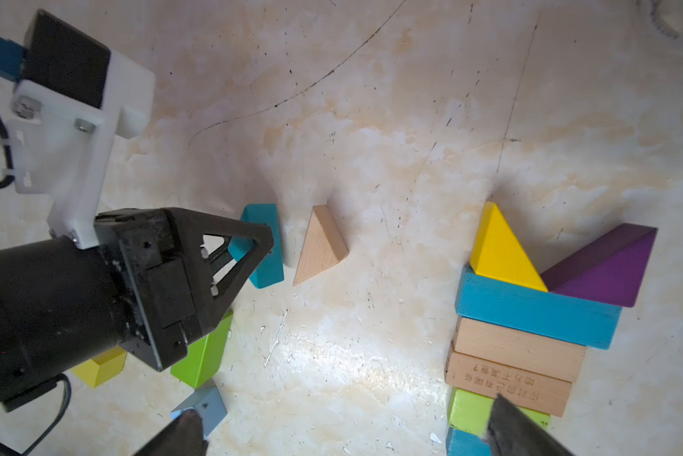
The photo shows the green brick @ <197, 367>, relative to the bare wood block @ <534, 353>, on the left.
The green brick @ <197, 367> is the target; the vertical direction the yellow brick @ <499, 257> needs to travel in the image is down.
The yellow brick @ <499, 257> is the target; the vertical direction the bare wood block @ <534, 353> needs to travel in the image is up.
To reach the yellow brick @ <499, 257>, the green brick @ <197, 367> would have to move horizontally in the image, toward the right.
